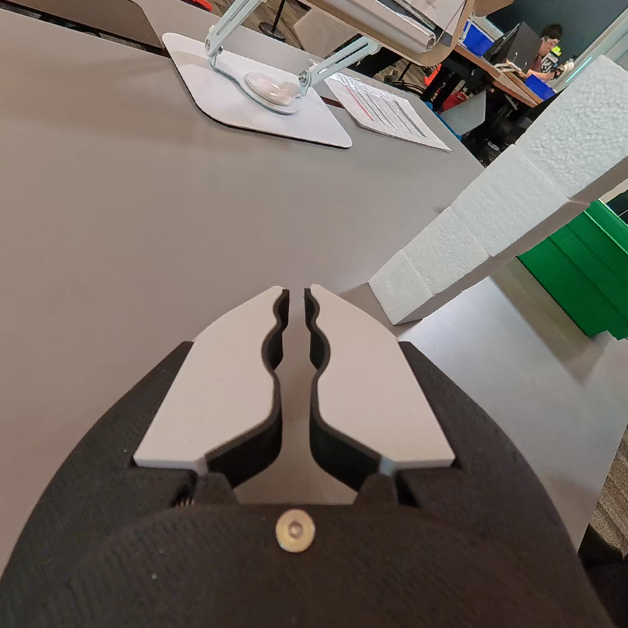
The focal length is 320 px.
Query: Of the point at (549, 331) and the point at (609, 451), which lies nearer to the camera?
Result: Going with the point at (609, 451).
Query: Tell me the distance from the viewpoint to the grey table at (83, 218). No need to be exact.
Result: About 19 cm.
Query: How distant is the point at (10, 112) from the grey table at (83, 218)? No need to be exact.
Result: Around 10 cm, point to point.
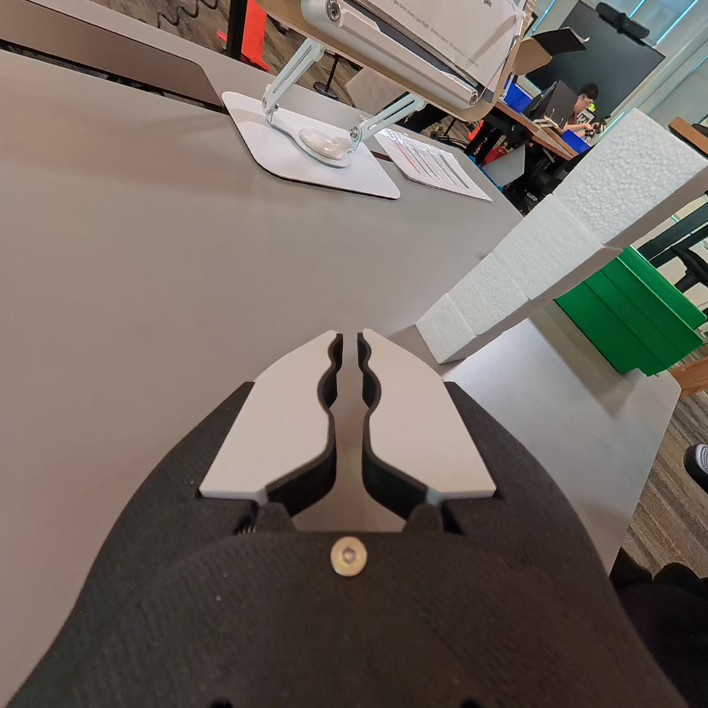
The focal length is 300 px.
Query: Of the grey table at (153, 268) and the point at (662, 647), which lies nearer to the camera?
Result: Going with the grey table at (153, 268).
Query: Tell me the distance from the viewpoint to the point at (519, 115). No need to be exact.
Result: About 229 cm.
Query: How distant is the grey table at (153, 268) from the point at (516, 111)? No need to be exact.
Result: Around 321 cm, point to point.
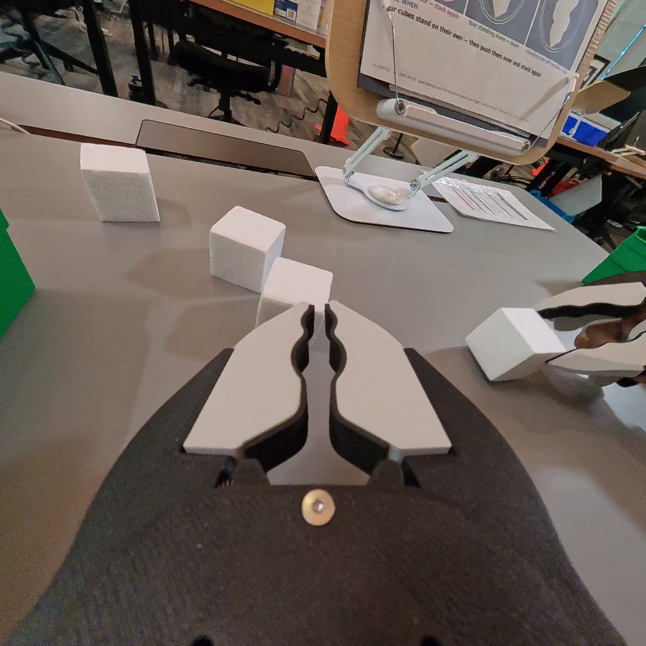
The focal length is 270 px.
Query: Of the document stand at (385, 202) and the grey counter at (105, 349), which lies nearer to the camera?
Result: Going with the grey counter.
Query: Tell me the distance from the viewpoint to the white foam cube at (297, 283). No need to be exact.
Result: About 21 cm.
Query: How distant is the point at (508, 40) from the white foam cube at (297, 283)? No need to be exact.
Result: Around 36 cm, point to point.
